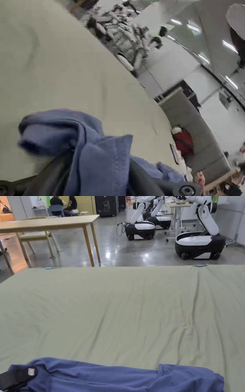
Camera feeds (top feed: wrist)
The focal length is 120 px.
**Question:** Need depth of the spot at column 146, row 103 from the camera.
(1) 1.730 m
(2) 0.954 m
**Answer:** (2) 0.954 m

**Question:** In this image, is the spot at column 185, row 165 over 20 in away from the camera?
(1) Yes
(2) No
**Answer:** (1) Yes

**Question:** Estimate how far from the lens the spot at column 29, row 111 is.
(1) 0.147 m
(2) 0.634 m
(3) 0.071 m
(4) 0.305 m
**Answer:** (1) 0.147 m

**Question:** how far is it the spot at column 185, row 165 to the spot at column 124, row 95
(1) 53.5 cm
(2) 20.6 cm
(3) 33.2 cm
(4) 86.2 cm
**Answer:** (4) 86.2 cm

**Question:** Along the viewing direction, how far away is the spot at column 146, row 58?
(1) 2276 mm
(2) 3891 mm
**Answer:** (2) 3891 mm

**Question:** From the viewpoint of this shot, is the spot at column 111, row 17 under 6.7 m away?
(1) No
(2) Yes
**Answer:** (2) Yes

